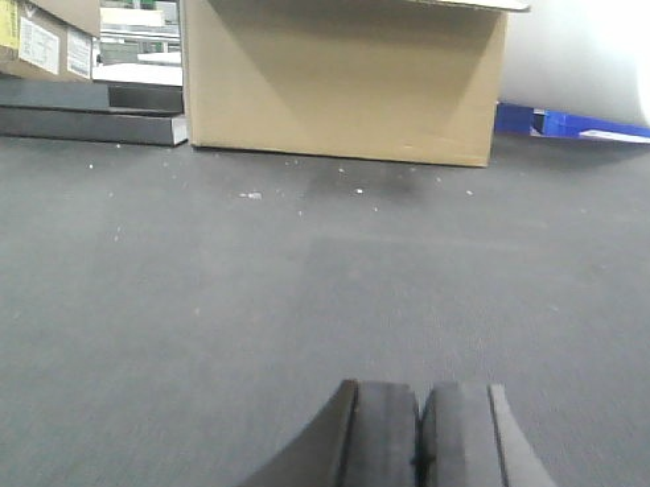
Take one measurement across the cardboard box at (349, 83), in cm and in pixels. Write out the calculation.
True span ≈ 43.5 cm
Endpoints: (186, 83), (498, 83)
Span in pixels = 498 − 186 = 312 px
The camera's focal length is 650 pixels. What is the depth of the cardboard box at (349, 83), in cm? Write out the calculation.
Distance from the camera = focal length × true span / span in pixels = 650 × 43.5 / 312 = 90.6 cm
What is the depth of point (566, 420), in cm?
36.9
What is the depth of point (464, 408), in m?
0.103
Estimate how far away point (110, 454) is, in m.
0.310
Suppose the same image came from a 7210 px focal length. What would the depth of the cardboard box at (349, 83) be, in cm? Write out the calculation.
Distance from the camera = focal length × true span / span in pixels = 7210 × 43.5 / 312 = 1005.2 cm
